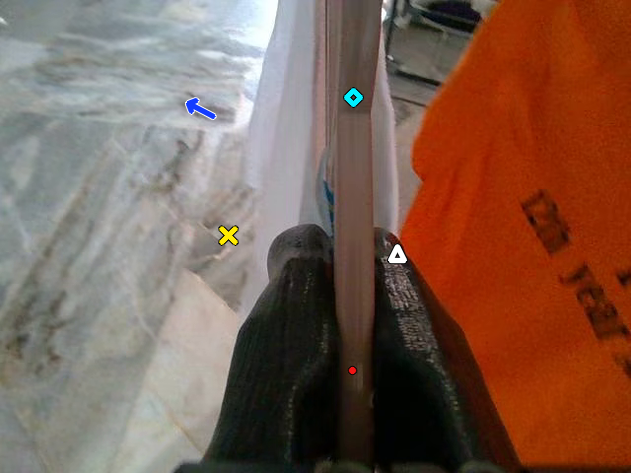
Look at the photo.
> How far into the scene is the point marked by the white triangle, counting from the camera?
About 73 mm.
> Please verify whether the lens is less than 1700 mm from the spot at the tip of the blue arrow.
Yes.
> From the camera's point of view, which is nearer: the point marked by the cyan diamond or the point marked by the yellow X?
The point marked by the cyan diamond.
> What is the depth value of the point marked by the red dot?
About 62 mm.
